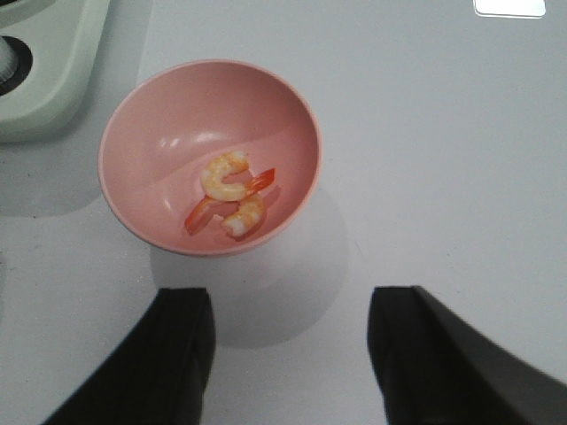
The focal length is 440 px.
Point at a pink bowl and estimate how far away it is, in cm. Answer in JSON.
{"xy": [198, 111], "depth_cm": 31.2}
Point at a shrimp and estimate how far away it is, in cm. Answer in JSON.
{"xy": [233, 163], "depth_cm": 31.1}
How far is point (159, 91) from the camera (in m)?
0.292
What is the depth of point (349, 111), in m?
0.351
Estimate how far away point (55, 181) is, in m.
0.326
